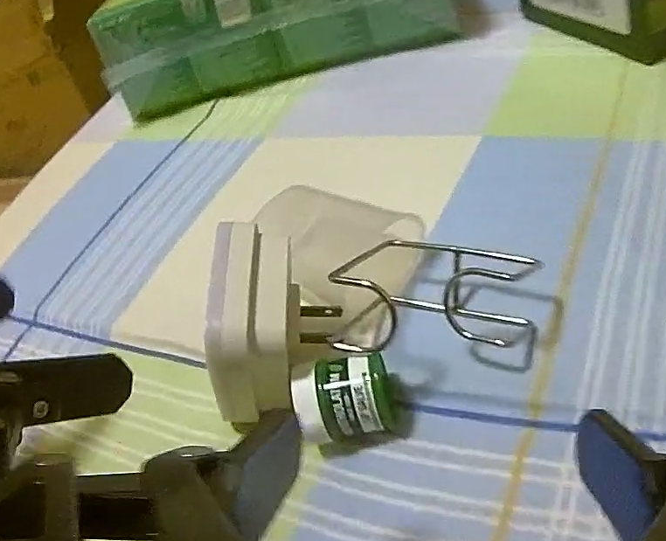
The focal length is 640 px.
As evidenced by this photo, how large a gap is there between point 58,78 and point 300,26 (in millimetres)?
777

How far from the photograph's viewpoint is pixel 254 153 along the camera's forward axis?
0.413 meters

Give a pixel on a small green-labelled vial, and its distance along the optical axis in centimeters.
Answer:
[351, 399], 22.6 centimeters

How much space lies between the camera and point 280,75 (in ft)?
1.544

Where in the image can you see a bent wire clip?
(458, 308)

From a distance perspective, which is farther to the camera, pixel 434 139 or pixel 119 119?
pixel 119 119

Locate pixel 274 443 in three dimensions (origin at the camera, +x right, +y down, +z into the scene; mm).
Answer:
(-11, 31, 115)

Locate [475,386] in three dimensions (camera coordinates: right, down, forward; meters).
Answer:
(0.053, 0.044, 0.239)

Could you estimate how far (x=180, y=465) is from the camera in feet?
0.308

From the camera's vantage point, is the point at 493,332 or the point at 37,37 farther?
the point at 37,37

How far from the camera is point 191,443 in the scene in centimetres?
26.2

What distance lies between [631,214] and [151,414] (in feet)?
0.768

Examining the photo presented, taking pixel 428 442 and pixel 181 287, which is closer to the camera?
pixel 428 442

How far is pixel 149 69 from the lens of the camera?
464 mm

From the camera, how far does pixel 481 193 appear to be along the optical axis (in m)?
0.318

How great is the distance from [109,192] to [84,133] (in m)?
0.125

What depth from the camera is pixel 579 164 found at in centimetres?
31.1

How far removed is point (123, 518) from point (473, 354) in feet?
0.615

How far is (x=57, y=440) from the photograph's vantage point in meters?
0.286
